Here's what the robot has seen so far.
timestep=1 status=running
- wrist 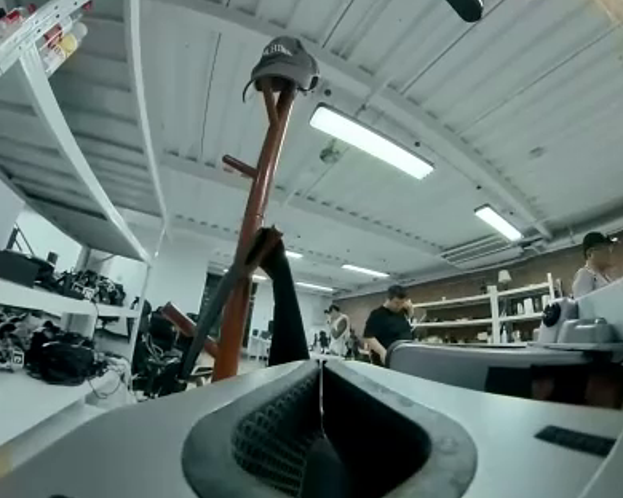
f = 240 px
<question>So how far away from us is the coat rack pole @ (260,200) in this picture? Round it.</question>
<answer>roughly 0.4 m</answer>
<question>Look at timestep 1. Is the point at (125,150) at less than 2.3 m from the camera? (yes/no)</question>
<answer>yes</answer>
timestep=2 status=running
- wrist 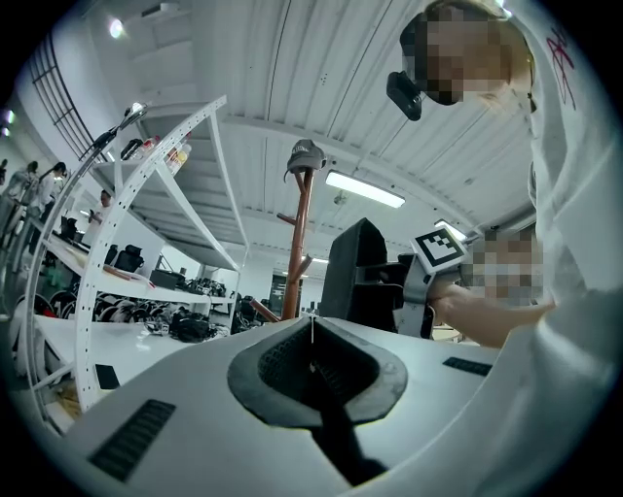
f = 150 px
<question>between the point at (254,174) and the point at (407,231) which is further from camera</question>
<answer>the point at (407,231)</answer>
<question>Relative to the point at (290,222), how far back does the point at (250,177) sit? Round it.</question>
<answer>roughly 1.8 m</answer>
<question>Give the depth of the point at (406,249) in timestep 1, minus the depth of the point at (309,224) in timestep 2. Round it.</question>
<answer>1.0 m</answer>
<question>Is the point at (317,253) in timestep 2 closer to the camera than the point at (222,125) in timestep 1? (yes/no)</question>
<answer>no</answer>
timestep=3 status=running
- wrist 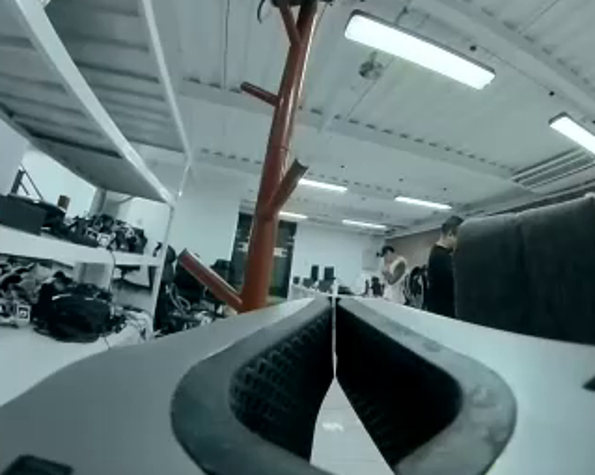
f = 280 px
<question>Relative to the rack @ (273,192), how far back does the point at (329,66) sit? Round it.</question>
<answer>roughly 1.9 m</answer>
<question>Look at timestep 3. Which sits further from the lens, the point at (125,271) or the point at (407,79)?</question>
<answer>the point at (125,271)</answer>
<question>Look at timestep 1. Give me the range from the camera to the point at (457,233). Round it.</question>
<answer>roughly 3.8 m</answer>
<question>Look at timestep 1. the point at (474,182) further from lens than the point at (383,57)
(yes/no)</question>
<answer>yes</answer>
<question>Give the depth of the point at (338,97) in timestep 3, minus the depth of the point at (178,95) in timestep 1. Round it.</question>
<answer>0.6 m</answer>
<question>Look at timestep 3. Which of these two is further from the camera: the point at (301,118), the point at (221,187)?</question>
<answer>the point at (221,187)</answer>
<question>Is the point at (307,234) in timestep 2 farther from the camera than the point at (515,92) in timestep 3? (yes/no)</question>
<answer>yes</answer>
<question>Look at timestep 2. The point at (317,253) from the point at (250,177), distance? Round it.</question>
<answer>roughly 3.0 m</answer>
